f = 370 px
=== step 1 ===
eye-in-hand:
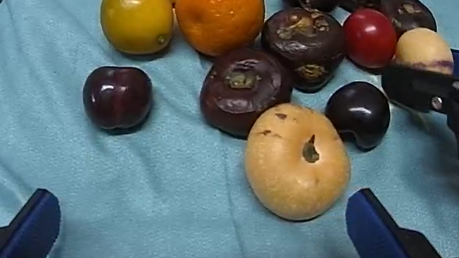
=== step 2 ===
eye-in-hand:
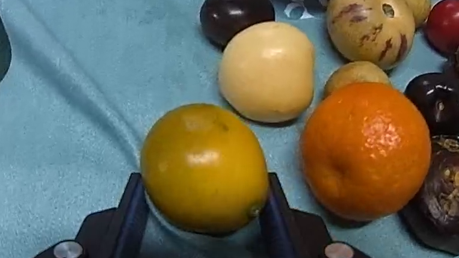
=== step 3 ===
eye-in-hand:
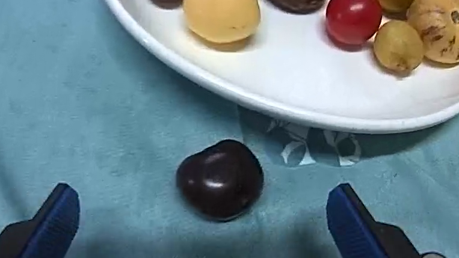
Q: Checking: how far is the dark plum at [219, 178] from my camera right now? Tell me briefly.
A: It's roughly 12.9 centimetres from the lens.
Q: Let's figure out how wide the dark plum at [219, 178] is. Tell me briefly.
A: 3.1 centimetres, roughly.
